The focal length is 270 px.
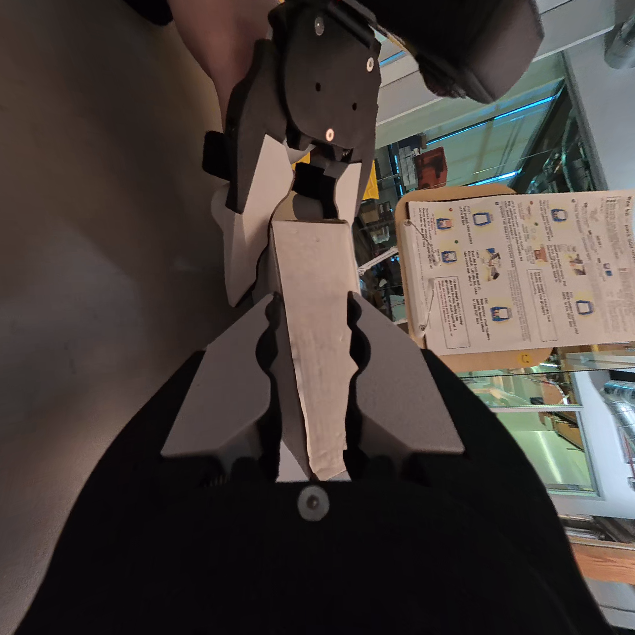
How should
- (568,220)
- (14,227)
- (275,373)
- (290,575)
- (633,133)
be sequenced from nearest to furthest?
(290,575) < (14,227) < (275,373) < (568,220) < (633,133)

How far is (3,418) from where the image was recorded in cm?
9.7

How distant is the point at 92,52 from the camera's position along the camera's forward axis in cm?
14.5

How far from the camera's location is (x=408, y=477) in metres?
0.07

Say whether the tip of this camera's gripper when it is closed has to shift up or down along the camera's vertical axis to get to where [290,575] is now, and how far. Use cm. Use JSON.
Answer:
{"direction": "down", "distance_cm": 5.4}

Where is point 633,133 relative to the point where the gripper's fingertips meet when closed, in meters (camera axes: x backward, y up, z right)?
(-2.026, 1.490, 2.584)

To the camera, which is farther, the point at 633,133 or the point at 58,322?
the point at 633,133

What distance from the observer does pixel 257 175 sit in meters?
0.14

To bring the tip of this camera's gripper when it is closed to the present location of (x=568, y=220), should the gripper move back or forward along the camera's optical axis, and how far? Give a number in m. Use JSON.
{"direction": "forward", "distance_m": 0.341}

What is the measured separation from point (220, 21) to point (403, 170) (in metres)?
3.90

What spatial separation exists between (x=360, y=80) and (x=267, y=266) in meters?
0.12

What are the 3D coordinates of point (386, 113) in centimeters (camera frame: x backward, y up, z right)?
(-287.5, 219.6, 74.8)

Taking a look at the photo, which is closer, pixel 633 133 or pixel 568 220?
pixel 568 220

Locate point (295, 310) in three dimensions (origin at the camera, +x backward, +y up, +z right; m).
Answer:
(-0.152, 0.004, -0.012)

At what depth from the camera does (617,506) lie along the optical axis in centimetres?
285.4

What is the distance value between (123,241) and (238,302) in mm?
69

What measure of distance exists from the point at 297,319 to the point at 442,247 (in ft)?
1.40

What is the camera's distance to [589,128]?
2.30 meters

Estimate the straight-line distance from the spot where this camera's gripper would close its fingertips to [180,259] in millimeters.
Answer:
98

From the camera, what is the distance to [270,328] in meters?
0.10

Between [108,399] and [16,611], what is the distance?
0.07 metres

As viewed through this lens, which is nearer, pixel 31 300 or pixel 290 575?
pixel 290 575

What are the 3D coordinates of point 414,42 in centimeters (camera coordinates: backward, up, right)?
(-9.5, 9.8, 3.5)

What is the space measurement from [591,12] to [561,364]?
360.8cm

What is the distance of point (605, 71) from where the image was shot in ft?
7.53

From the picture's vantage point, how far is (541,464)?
344.6cm

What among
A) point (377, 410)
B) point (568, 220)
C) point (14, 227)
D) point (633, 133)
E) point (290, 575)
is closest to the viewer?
point (290, 575)
